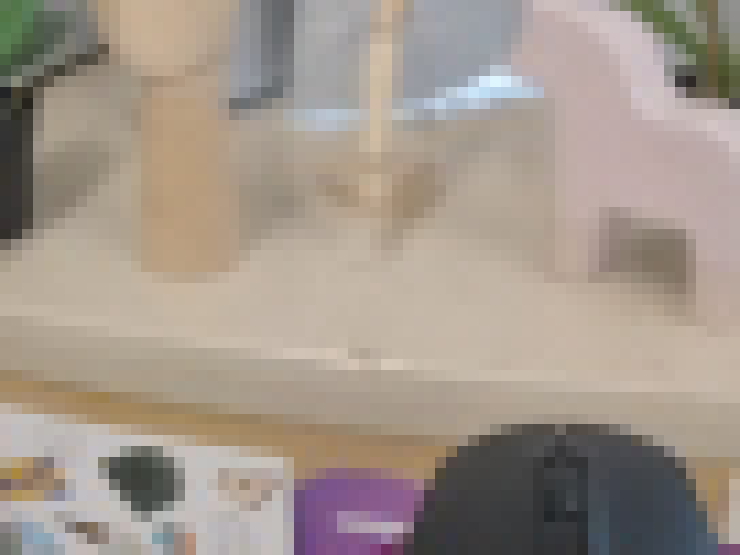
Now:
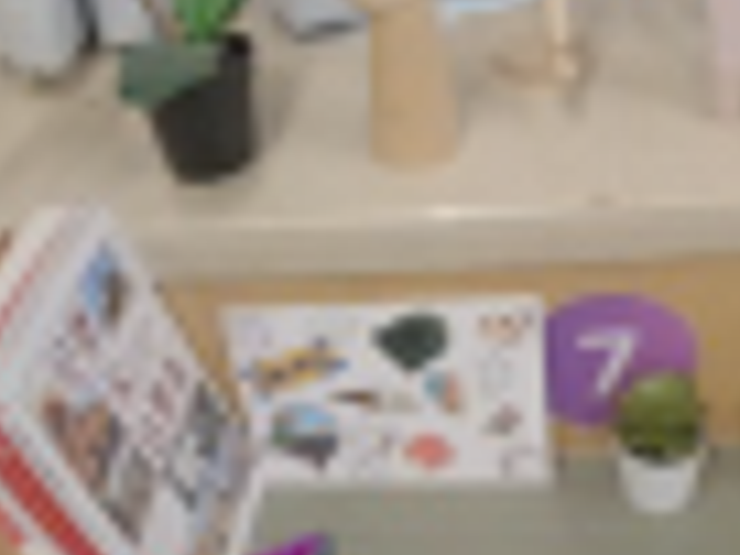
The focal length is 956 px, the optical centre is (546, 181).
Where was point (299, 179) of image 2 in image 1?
[52, 265]
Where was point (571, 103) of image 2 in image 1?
[389, 237]
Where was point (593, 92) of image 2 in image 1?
[420, 228]
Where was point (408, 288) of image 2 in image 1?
[142, 416]
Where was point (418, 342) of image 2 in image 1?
[150, 483]
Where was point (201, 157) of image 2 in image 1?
out of view
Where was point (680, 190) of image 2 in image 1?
[473, 356]
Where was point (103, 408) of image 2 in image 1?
out of view
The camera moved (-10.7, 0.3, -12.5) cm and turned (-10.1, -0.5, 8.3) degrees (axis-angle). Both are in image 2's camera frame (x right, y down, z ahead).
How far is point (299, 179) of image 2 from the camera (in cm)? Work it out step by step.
Match in image 1: (52, 265)
Lens distortion: too large to triangulate
Depth by eye ≈ 61.9 cm
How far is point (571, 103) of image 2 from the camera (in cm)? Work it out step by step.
Match in image 1: (389, 237)
Lens distortion: small
Corrected for the turn = (389, 237) rotated by (10.1, 0.5, -8.3) degrees = (395, 90)
Disparity in x = 395 − 571 = -176 px
Pixels from centre = 395 − 546 = -151 px
Depth = (focal length × move right − pixels from centre × move ahead) / disparity = (956 × (-10.7) − (-151) × (-12.5)) / (-176) = (-10229.2 − 1887.5) / (-176) = -12116.7 / (-176) = 68.8 cm
